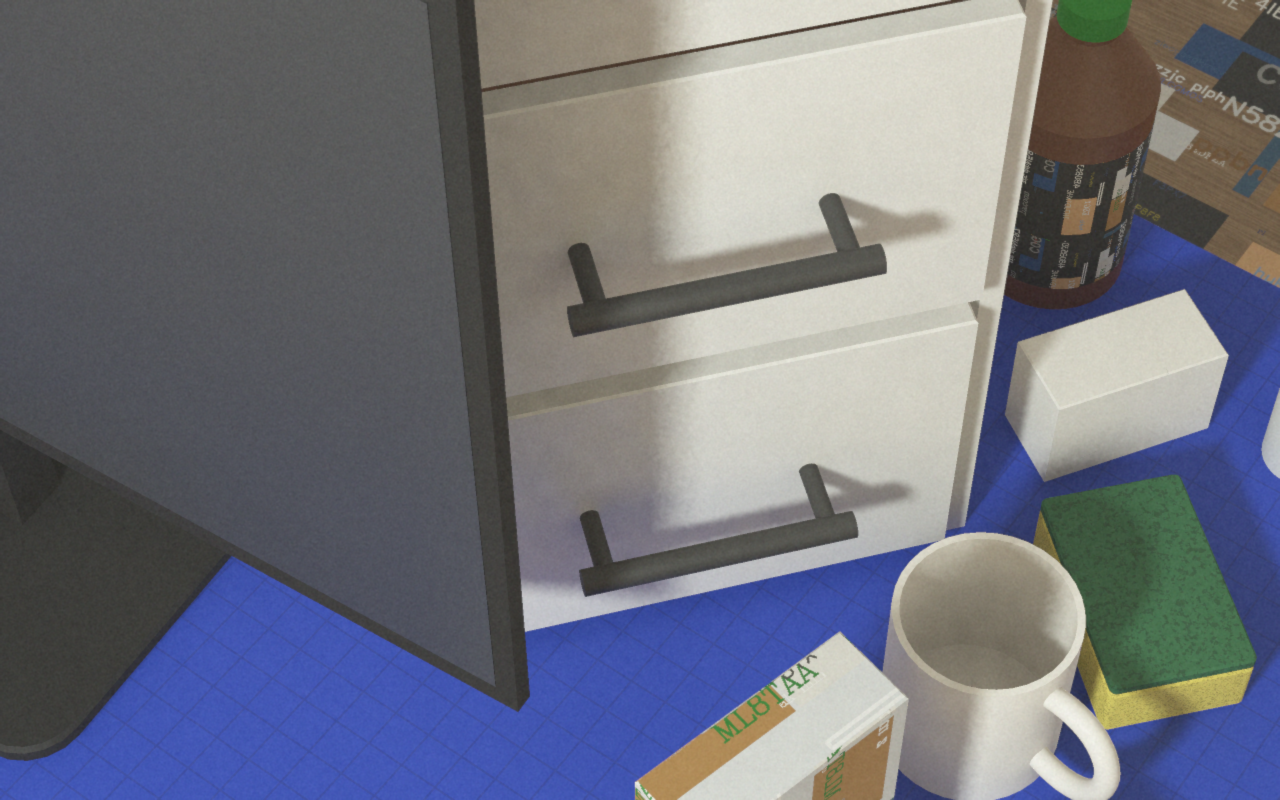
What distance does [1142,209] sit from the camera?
2.193 m

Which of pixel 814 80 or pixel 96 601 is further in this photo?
pixel 96 601

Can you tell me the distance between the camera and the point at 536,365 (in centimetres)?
93.8

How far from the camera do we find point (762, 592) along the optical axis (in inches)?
43.41

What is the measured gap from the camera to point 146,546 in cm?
110.7

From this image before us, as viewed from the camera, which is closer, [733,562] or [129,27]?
[129,27]

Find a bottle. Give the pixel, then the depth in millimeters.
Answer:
(1083,157), 1111 millimeters

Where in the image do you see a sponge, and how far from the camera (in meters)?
(1147, 602), 1.057 meters

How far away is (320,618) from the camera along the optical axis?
1096 mm

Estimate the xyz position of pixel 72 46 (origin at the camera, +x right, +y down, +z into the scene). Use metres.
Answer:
(-0.171, -0.107, 0.780)

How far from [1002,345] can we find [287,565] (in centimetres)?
37.8

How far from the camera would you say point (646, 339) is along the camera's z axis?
942 millimetres

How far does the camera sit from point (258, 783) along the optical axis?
3.442ft

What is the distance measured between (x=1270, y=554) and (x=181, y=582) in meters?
0.466

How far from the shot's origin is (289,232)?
78.8 centimetres

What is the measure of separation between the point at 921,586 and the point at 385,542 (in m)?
0.238

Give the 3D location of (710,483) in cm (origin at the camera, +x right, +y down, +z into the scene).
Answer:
(2.8, 3.3, 102.6)

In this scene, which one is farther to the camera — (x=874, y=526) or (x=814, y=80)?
(x=874, y=526)

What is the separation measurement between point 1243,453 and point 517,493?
0.347 metres
